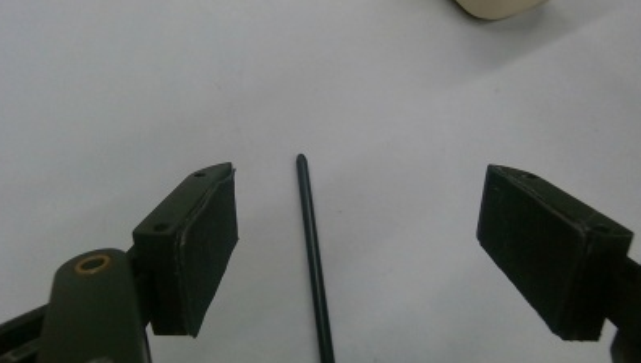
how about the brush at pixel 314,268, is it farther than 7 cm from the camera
Yes.
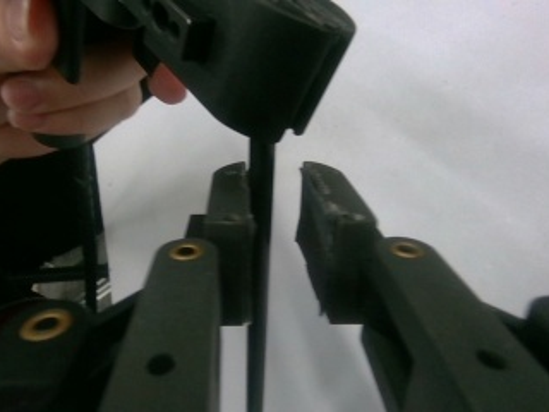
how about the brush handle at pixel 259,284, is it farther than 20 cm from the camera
No.
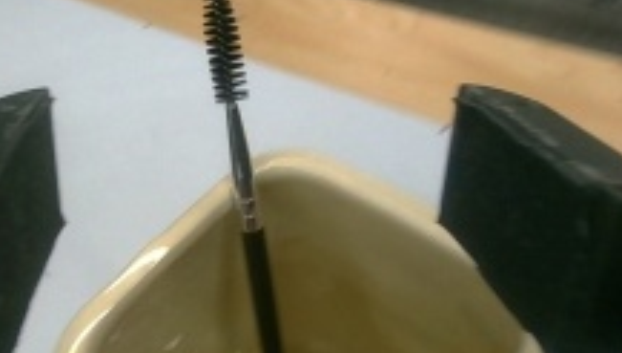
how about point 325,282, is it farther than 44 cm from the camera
No.
